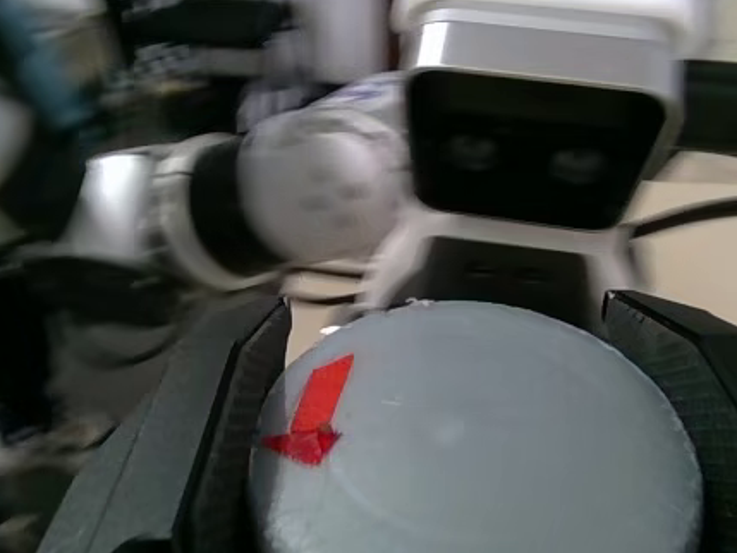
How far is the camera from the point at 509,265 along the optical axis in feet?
0.45

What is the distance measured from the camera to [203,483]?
6.2 cm

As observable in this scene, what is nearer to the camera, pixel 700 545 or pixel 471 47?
pixel 700 545

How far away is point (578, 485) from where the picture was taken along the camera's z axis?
2.69 inches

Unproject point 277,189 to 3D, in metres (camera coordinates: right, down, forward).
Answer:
(-0.033, -0.032, 0.248)

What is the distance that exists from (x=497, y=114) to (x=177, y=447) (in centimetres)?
7.5

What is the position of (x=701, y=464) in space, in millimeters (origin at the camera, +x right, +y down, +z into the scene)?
(36, 20, 73)

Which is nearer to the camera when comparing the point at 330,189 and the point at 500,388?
the point at 500,388

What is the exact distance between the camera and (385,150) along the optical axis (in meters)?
0.24

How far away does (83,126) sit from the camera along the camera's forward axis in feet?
0.96

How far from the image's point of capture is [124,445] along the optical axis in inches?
2.61

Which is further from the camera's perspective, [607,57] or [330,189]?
[330,189]

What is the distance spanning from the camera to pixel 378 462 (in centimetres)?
7.0

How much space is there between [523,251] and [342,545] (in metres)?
0.09

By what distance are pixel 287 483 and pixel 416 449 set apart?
0.54 inches

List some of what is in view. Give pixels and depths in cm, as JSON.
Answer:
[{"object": "lid", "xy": [471, 504], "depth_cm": 6.7}]

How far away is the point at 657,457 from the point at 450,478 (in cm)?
2.2

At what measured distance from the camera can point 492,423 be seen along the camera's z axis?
0.243 ft
